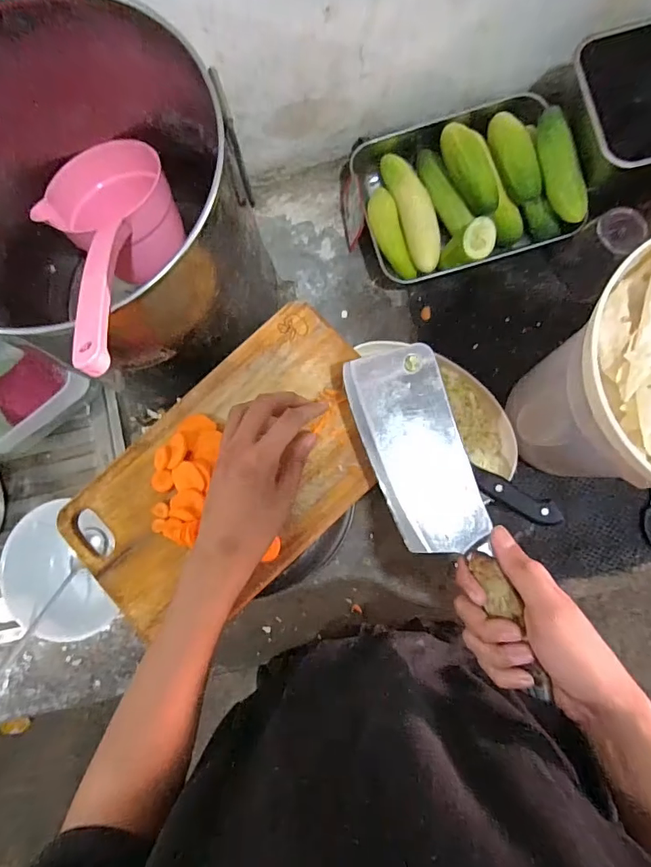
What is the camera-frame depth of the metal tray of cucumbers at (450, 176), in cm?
56.4
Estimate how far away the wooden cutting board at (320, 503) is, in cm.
41.4
